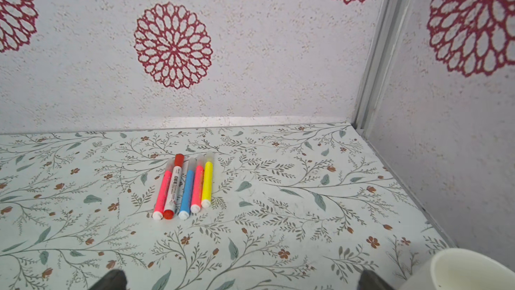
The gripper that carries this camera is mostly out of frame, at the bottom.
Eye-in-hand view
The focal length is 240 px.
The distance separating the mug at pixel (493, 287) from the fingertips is 265 mm.
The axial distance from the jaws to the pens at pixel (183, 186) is 288 mm.
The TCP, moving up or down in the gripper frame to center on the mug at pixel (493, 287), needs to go 113 mm down.
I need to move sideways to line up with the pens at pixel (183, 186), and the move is 101 mm to the left.
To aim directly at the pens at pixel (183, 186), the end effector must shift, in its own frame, down.
